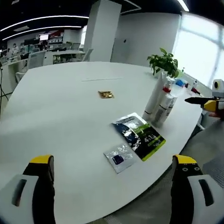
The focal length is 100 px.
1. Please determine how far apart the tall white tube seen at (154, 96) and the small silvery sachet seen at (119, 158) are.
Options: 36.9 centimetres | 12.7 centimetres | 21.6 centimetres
21.6 centimetres
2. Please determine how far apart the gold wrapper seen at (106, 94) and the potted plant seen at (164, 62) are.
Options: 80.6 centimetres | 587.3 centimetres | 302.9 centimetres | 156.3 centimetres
80.6 centimetres
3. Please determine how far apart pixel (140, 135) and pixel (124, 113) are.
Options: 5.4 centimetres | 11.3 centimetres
11.3 centimetres
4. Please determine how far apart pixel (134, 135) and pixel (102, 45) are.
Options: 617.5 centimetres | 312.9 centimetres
312.9 centimetres
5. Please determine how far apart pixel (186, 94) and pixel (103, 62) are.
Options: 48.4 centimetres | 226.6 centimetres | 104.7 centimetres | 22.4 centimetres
104.7 centimetres
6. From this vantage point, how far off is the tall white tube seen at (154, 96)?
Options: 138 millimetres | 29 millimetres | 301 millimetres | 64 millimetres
301 millimetres
